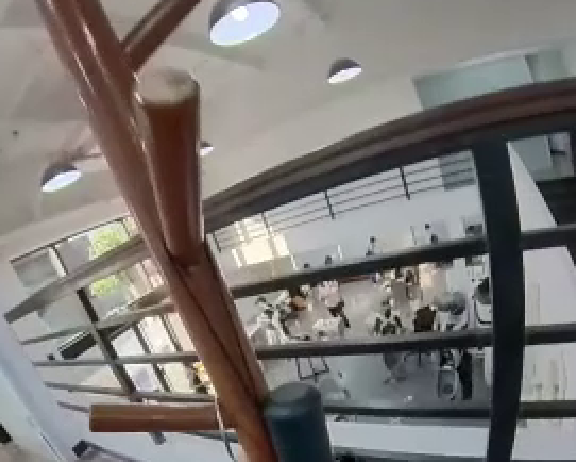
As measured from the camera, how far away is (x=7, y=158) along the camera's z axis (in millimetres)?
3869

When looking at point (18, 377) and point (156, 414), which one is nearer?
point (156, 414)

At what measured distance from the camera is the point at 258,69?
6080 mm

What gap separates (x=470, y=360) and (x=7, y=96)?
6.68m

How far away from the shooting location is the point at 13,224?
3892mm

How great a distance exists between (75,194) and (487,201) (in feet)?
19.11

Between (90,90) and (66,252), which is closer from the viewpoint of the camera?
(90,90)

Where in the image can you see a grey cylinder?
(313, 450)

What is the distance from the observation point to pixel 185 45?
455.1 cm

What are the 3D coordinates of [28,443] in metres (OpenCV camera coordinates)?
(-1.804, 1.385, 1.439)

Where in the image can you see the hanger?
(215, 335)

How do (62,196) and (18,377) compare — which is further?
(62,196)

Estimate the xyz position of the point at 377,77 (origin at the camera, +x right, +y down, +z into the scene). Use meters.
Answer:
(1.536, -2.616, 5.727)

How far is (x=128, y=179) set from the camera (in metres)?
0.16

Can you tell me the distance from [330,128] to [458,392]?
4.75 meters

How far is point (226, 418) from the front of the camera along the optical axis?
0.556 feet

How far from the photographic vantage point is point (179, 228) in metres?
0.14

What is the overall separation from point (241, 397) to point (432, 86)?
21.784ft

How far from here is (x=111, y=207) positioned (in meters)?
5.56
